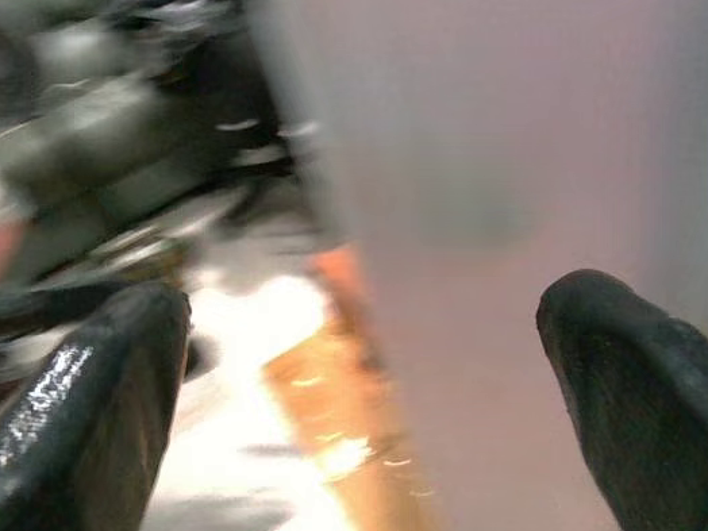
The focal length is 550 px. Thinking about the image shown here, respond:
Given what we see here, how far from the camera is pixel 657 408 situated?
2.71 inches

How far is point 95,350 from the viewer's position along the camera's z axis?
6.8 cm

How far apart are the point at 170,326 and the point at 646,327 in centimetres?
7.0

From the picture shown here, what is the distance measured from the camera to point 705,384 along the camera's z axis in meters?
0.07

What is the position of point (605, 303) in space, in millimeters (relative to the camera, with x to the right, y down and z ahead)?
(38, 6, 84)

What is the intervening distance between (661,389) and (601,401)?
15mm

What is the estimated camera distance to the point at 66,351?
6.8 centimetres

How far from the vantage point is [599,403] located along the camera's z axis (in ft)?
0.27

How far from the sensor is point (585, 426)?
87mm

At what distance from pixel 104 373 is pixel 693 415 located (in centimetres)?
7.0

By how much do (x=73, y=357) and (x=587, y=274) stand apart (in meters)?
0.08

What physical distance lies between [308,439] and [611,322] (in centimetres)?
95.5

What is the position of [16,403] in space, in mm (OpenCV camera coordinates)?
(-39, 16, 61)

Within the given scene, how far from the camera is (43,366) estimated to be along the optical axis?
0.215 ft

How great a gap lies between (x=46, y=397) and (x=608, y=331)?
0.243ft

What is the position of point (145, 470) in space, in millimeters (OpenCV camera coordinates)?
(-30, 30, 78)

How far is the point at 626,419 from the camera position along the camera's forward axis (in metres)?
0.08

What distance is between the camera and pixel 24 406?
0.06 m
